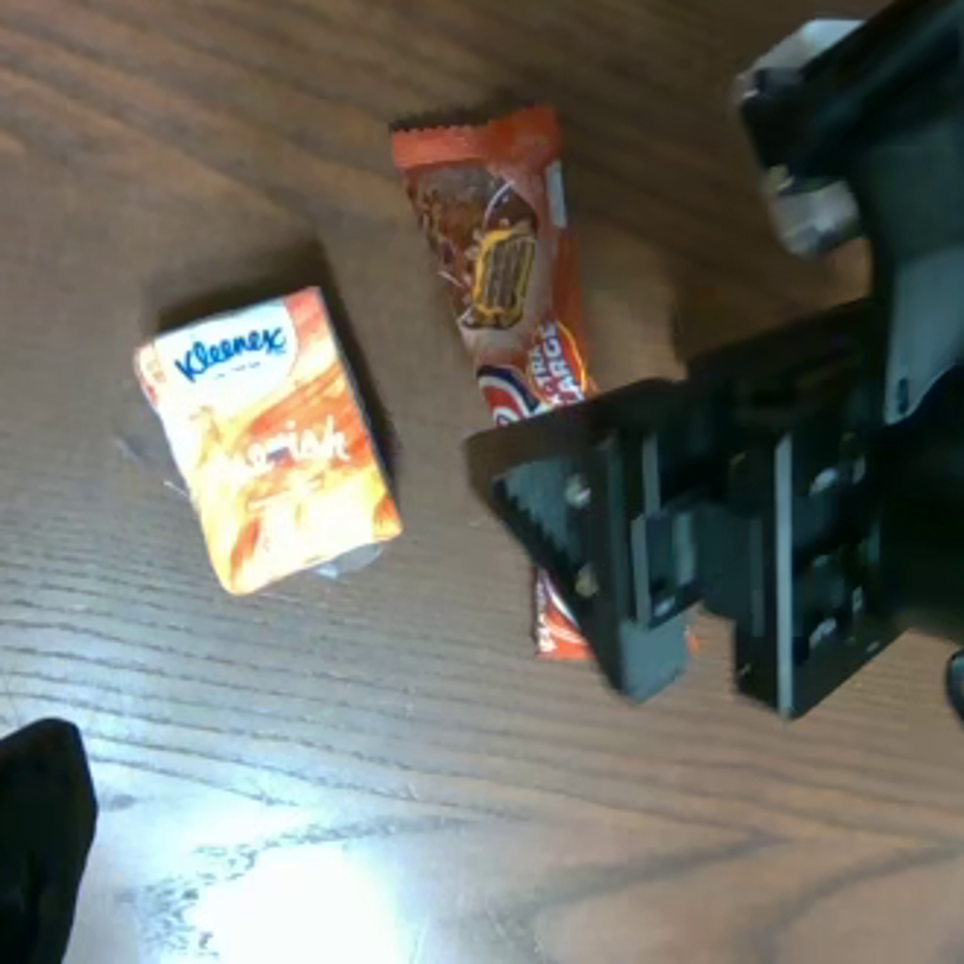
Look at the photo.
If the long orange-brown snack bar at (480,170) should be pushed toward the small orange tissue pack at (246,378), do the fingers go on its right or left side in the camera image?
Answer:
right
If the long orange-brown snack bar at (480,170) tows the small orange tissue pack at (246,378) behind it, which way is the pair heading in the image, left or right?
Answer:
right
